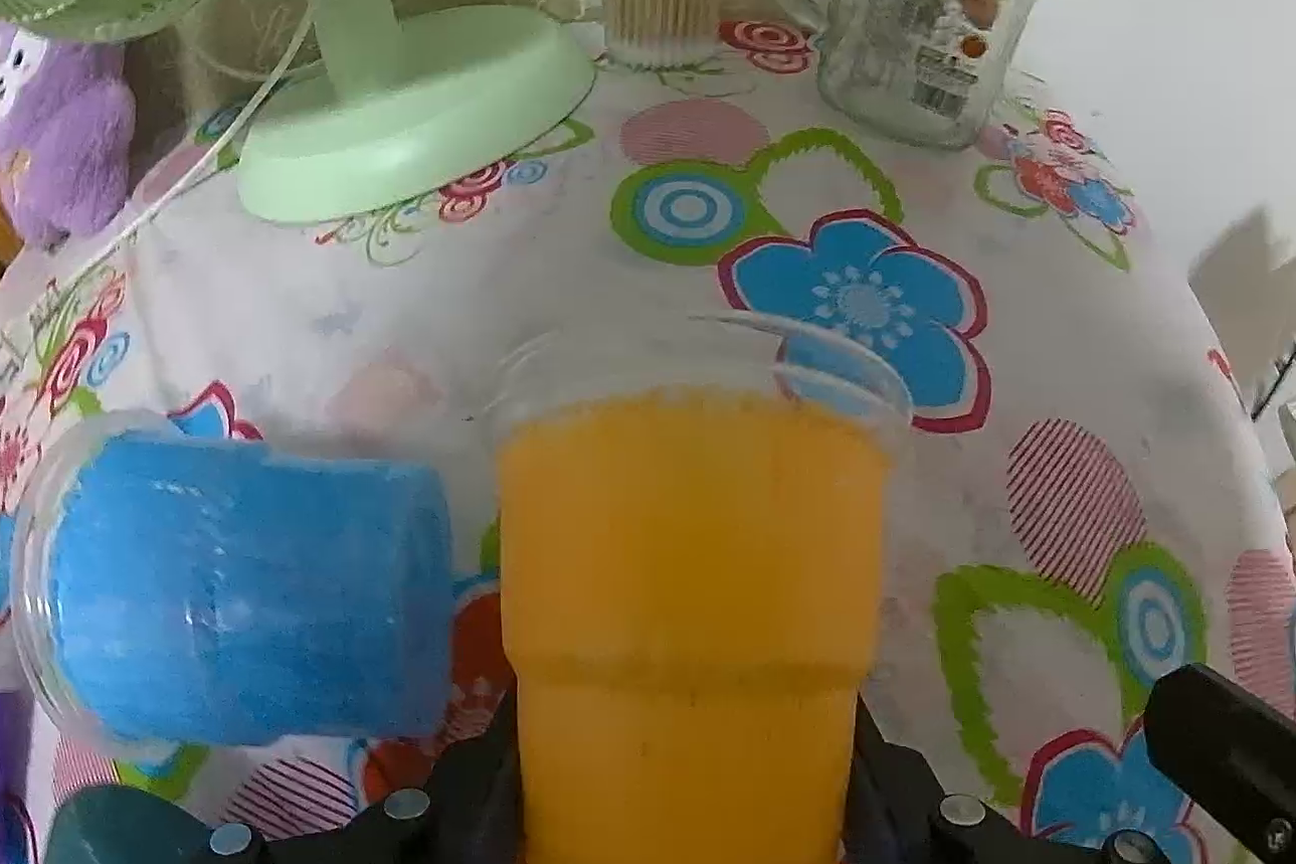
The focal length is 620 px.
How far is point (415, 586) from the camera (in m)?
0.099
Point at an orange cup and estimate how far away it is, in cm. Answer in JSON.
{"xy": [684, 629], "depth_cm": 7.6}
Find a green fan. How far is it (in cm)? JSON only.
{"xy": [401, 107], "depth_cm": 18.8}
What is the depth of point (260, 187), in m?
0.189
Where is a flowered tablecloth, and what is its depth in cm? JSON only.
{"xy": [1025, 428], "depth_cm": 15.9}
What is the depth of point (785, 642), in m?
0.077
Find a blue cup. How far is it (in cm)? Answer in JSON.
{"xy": [241, 589], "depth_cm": 8.2}
